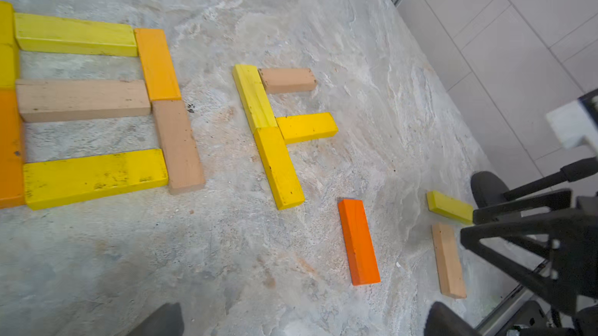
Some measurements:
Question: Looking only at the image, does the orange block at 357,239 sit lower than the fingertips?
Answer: no

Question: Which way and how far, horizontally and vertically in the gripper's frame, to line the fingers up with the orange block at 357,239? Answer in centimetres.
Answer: 6.2 cm right, 11.2 cm down

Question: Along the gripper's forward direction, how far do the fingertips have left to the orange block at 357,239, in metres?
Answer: 0.159 m

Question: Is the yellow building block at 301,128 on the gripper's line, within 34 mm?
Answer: yes

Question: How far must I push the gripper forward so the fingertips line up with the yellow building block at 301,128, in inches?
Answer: 9.6 in

